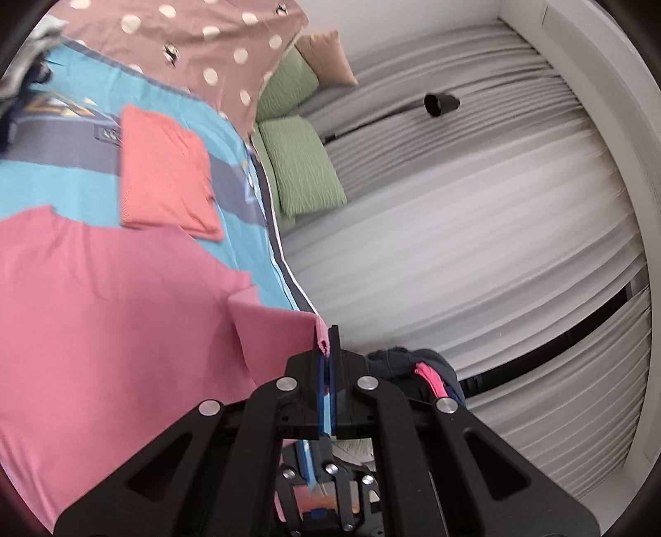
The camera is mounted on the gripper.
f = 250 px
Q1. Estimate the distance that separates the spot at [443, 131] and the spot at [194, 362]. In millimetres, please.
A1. 1375 mm

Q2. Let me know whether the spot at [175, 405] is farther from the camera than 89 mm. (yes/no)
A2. yes

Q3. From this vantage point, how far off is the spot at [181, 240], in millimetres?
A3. 312 mm

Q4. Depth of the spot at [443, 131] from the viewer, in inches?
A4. 42.1 in

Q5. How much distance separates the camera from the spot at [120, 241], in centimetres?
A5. 22.4 cm

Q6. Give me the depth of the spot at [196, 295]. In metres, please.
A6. 0.308 m

